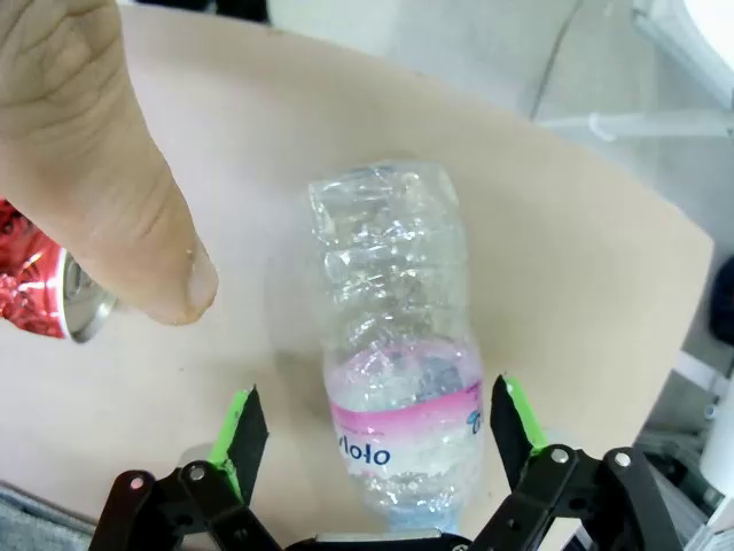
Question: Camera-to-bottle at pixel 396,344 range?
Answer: 13.1 cm

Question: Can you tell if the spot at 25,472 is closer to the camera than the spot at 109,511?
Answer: No

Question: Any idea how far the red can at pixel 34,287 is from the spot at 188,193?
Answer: 7.0 cm

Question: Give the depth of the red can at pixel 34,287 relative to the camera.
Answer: 10.6 cm

